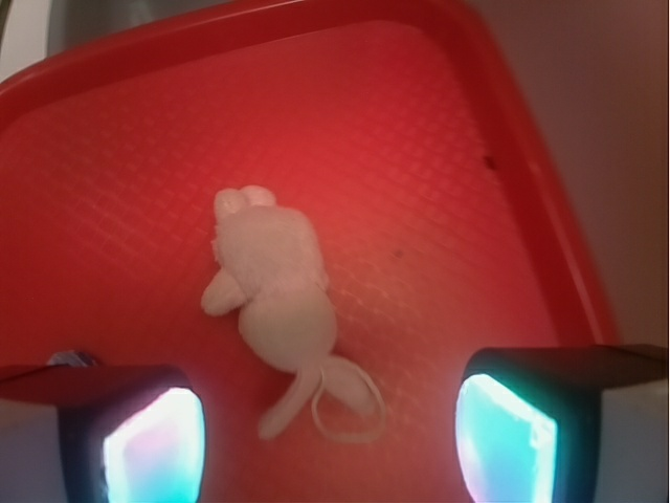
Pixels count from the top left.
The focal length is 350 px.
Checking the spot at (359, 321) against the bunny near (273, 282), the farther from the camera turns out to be the spot at (359, 321).
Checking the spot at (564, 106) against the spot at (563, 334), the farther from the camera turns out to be the spot at (564, 106).
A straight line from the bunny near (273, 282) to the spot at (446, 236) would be 9 cm long.
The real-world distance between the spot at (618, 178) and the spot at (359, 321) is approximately 16 cm.
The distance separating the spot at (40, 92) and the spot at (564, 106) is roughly 29 cm.
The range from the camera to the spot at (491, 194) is 17 cm.
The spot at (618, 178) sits 17 cm from the camera.
